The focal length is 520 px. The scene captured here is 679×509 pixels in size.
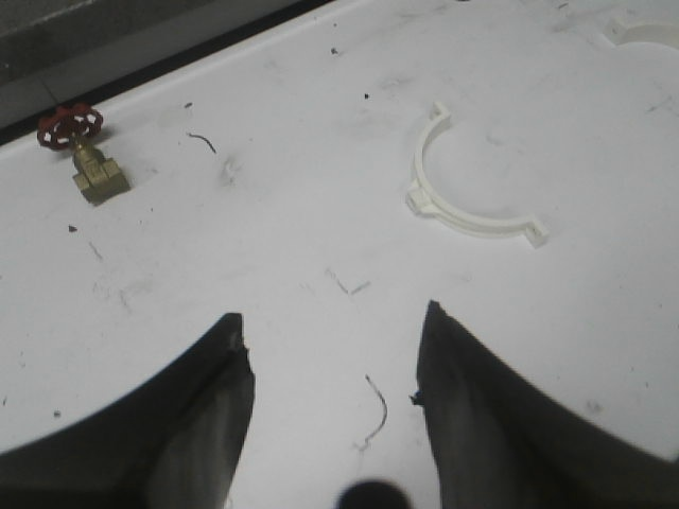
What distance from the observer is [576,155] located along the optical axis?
0.440 meters

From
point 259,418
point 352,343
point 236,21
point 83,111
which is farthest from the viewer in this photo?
point 236,21

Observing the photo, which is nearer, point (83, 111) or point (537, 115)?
point (83, 111)

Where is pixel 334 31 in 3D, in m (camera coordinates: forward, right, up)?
(0.512, -0.006, 0.196)

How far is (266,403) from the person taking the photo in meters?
0.347

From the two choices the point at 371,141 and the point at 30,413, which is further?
the point at 371,141

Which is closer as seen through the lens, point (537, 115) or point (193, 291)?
point (193, 291)

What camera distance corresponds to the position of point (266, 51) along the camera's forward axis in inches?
19.67

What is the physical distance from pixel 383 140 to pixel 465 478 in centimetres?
37.8

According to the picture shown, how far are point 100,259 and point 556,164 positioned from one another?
372 millimetres

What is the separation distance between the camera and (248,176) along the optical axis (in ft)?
1.420

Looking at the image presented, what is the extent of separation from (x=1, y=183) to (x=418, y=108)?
35.6 cm

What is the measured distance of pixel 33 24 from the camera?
38.4cm

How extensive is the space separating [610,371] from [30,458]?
37.1 cm

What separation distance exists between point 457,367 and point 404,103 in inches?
15.72

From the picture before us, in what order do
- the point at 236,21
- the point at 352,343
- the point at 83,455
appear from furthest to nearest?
the point at 236,21, the point at 352,343, the point at 83,455

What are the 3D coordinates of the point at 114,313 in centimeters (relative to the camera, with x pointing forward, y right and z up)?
(37.7, -16.3, -5.9)

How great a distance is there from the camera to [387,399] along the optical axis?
34.7 centimetres

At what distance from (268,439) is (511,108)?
0.339m

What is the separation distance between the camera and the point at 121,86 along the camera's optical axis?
483 millimetres

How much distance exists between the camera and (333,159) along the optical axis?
0.440m

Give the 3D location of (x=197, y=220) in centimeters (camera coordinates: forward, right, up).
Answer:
(41.4, -11.3, 0.9)

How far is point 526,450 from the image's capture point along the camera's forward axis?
0.070 m
